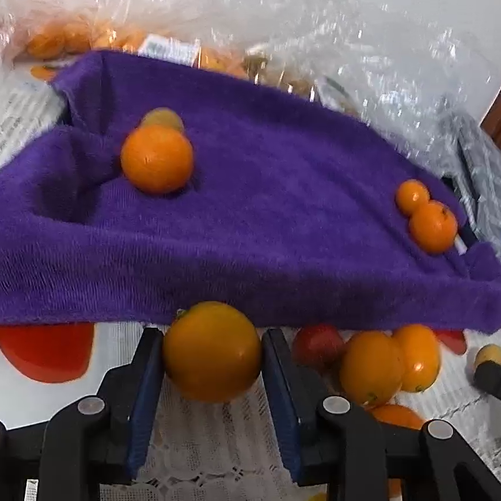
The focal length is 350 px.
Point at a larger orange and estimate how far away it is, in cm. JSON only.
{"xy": [212, 353], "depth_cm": 10.4}
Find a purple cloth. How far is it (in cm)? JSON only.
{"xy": [286, 224], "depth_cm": 21.0}
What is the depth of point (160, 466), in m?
0.104
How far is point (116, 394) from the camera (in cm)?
8.3
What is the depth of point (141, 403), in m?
0.081
